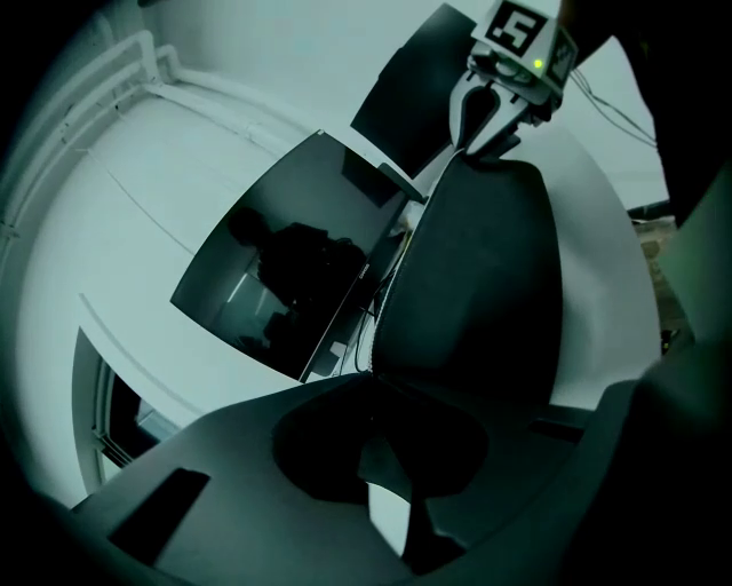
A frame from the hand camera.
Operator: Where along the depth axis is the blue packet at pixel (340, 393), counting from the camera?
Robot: I don't see the blue packet anywhere in the frame.
Operator: Kindly provide the distance between the spot at pixel (374, 232) and the spot at pixel (233, 324).
Robot: 0.409 m.
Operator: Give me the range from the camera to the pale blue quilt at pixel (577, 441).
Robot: The camera can't see the pale blue quilt from here.
Operator: I need to know: is the dark monitor at pixel (286, 275) over 0.6 m from the camera? Reply YES or NO.
Robot: NO.
